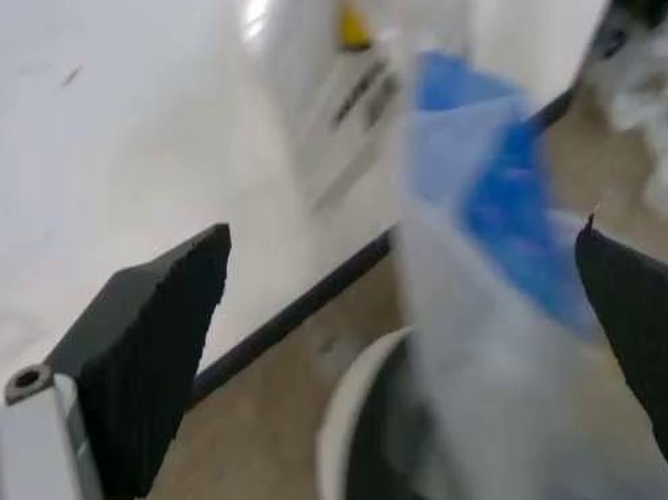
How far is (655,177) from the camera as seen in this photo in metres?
0.780

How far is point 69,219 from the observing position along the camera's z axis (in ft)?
1.186

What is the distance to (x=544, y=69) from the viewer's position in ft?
2.308

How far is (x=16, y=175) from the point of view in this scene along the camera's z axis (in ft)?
1.039

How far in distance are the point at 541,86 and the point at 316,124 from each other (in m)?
0.509

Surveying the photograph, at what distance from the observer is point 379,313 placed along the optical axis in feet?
2.349

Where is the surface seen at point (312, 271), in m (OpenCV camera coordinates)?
(-0.030, 0.023, 0.652)

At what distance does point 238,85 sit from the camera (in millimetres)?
376

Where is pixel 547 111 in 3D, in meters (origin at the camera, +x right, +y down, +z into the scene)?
(0.414, -0.202, 0.816)

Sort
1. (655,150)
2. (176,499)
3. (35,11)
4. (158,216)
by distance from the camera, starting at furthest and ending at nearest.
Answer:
1. (655,150)
2. (176,499)
3. (158,216)
4. (35,11)

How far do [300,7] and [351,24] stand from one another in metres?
0.073

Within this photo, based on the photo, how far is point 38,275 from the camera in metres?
0.377

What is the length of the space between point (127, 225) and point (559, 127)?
31.43 inches

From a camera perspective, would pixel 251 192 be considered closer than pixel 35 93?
No

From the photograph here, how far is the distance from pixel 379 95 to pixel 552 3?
0.310 m

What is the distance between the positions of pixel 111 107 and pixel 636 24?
0.896m

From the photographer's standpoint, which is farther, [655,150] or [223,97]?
[655,150]

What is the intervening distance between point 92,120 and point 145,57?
2.02 inches

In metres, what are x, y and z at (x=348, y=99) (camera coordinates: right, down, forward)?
(0.016, -0.117, 0.451)

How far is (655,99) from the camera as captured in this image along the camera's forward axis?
0.815 metres

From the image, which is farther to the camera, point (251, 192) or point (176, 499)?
point (176, 499)

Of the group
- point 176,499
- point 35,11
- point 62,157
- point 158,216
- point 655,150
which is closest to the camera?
point 35,11

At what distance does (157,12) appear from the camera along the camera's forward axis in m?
0.302
